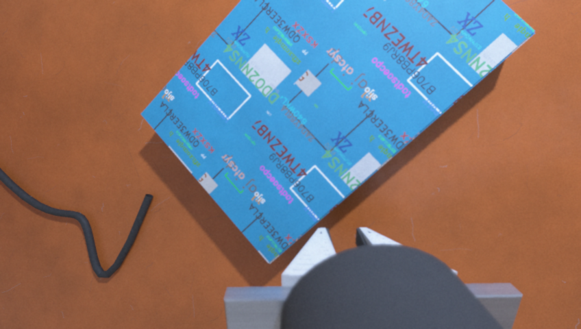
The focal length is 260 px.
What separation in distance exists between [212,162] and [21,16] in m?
0.227

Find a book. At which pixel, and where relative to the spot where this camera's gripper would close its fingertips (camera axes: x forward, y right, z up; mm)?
[320, 99], offset (25, -8, 76)

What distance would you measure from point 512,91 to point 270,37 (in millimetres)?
152

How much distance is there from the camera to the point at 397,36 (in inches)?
5.87

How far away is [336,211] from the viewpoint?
0.597 ft

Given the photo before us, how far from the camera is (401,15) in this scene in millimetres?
148

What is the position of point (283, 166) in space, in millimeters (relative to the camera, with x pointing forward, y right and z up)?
(165, -5, -1)

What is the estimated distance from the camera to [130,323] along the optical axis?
0.217 meters

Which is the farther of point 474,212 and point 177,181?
point 177,181

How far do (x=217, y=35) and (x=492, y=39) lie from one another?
6.27 inches

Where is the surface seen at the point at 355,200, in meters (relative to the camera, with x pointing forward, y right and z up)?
(0.179, 0.045, -0.025)

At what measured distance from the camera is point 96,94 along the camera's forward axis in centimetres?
21.5

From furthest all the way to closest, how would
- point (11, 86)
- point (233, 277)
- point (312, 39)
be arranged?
1. point (11, 86)
2. point (233, 277)
3. point (312, 39)

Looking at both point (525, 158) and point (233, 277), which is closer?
point (525, 158)

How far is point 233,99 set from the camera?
16.9 centimetres

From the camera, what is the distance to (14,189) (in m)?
0.228

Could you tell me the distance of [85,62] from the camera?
8.47 inches

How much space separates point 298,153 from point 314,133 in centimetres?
1.6
